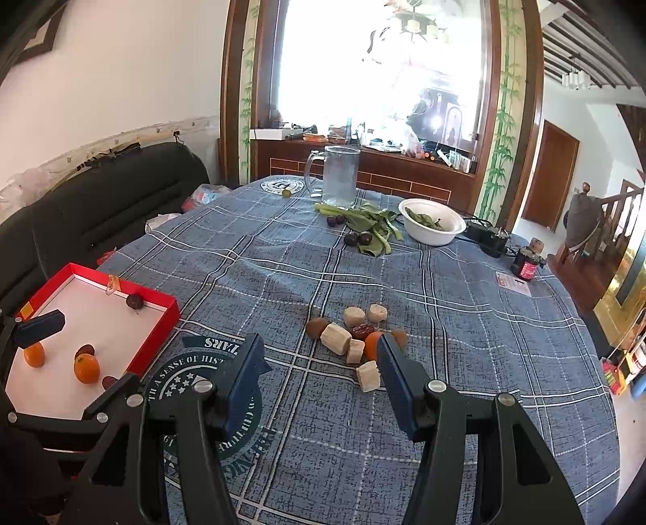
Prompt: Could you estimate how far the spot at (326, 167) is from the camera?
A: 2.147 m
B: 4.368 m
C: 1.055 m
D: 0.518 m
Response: D

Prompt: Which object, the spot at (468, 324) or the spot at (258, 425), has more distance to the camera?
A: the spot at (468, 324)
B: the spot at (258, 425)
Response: A

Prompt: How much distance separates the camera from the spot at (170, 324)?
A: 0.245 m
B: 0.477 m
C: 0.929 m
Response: A

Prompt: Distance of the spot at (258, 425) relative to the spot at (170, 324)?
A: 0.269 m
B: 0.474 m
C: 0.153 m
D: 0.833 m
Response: C

